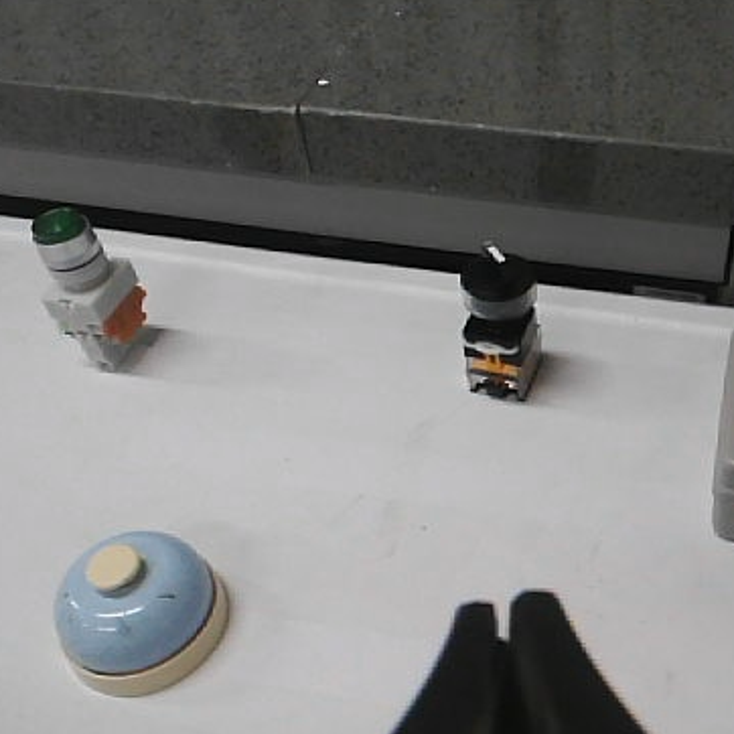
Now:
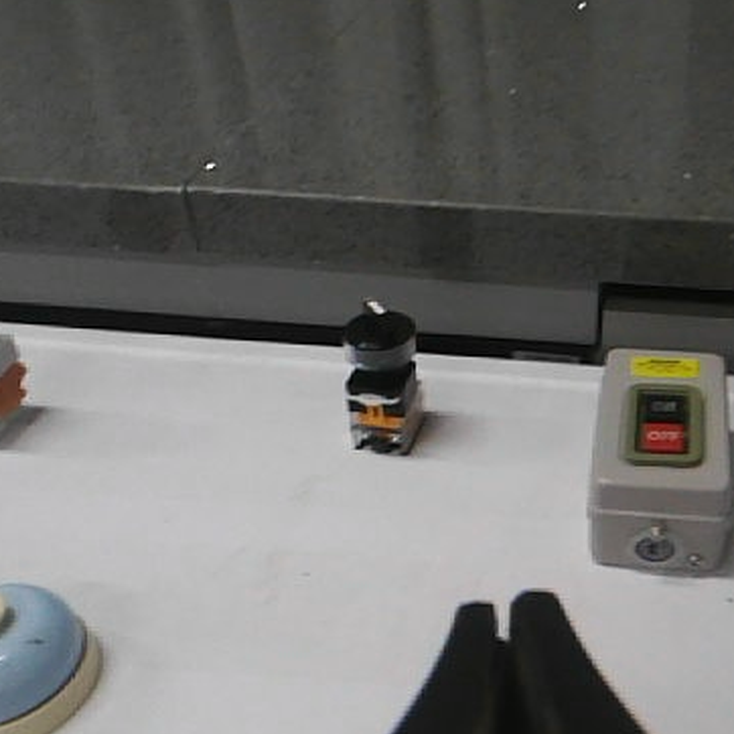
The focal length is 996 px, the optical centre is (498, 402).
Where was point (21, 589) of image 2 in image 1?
[152, 538]
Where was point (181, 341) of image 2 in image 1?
[293, 261]
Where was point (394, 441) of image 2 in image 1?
[510, 387]
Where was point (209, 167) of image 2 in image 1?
[322, 83]
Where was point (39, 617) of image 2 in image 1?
[170, 571]
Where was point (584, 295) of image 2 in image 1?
[715, 232]
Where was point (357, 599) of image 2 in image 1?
[474, 558]
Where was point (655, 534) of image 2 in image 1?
out of view
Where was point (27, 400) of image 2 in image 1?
[147, 322]
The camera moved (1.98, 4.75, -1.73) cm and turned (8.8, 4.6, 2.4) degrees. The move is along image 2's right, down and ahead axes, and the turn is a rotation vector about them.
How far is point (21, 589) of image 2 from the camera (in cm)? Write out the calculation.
Match in image 1: (152, 538)
Lens distortion: small
Without the rotation = (152, 538) rotated by (-8.8, -4.6, -2.4) degrees = (55, 723)
Parallax in y = 723 − 589 = 134 px
Pixels from centre = 723 − 402 = 321 px
Depth = (focal length × move down − pixels from centre × move ahead) / parallax = (996 × 4.75 − 321 × (-1.73)) / 134 = (4731 − (-555.33)) / 134 = 5286.33 / 134 = 39.5 cm
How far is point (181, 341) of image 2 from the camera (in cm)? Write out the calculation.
Match in image 1: (293, 261)
Lens distortion: small
Without the rotation = (293, 261) rotated by (-8.8, -4.6, -2.4) degrees = (208, 424)
Parallax in y = 424 − 341 = 83 px
Pixels from centre = 424 − 402 = 22 px
Depth = (focal length × move down − pixels from centre × move ahead) / parallax = (996 × 4.75 − 22 × (-1.73)) / 83 = (4731 − (-38.06)) / 83 = 4769.06 / 83 = 57.5 cm
